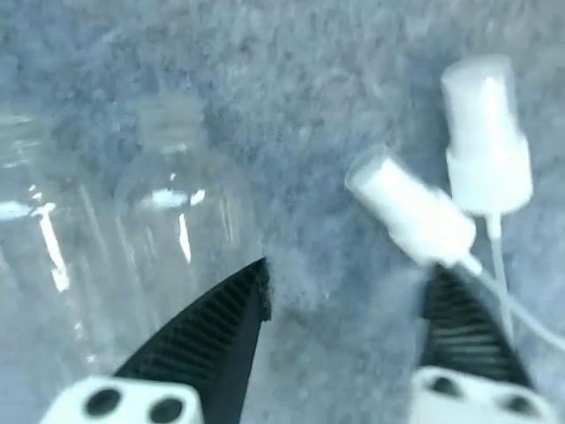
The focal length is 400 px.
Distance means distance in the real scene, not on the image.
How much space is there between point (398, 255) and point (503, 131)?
0.054 m

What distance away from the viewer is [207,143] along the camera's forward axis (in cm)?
13.1

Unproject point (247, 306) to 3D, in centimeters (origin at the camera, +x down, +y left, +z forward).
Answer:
(2.6, 1.0, 11.0)

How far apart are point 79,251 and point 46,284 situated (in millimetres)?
22

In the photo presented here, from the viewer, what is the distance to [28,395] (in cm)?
18.1

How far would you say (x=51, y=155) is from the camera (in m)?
0.134

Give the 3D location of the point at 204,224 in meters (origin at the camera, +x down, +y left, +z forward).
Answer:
(0.004, 0.028, 0.143)

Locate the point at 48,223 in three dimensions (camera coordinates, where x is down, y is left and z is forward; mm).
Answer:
(4, 85, 145)

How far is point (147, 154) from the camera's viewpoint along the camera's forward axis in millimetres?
133

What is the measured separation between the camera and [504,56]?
0.383 feet

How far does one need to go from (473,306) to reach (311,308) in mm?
67

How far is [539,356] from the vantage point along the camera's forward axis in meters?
0.160

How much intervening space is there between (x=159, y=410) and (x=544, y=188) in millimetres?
132

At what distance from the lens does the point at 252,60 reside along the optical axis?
120 mm

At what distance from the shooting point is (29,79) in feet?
0.410

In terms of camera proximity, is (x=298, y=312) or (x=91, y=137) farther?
(x=298, y=312)

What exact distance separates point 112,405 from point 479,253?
0.125 metres

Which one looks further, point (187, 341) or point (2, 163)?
point (2, 163)

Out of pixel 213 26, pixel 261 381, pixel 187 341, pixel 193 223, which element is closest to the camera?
pixel 187 341

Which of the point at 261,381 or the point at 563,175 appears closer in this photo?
the point at 563,175

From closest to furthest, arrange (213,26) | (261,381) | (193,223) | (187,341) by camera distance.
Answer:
1. (187,341)
2. (213,26)
3. (193,223)
4. (261,381)

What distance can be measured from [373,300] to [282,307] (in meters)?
0.035

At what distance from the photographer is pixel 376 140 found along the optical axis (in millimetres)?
128
